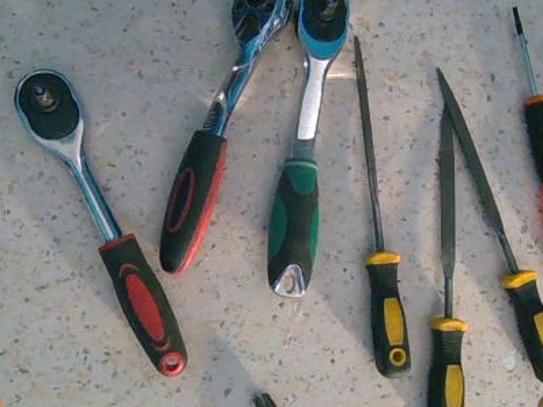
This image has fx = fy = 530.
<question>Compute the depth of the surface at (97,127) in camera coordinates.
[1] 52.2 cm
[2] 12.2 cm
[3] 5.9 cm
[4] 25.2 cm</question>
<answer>[4]</answer>
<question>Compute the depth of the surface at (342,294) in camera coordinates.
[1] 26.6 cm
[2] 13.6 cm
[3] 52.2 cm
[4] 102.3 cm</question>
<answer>[1]</answer>
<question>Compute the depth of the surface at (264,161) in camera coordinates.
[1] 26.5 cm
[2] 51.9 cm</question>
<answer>[1]</answer>
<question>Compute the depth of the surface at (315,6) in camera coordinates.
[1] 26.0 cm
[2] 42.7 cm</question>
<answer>[1]</answer>
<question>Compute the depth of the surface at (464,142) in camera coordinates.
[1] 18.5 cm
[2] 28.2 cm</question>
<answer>[2]</answer>
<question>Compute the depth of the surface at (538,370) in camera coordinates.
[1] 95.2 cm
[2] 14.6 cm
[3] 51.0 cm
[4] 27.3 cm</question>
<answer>[4]</answer>
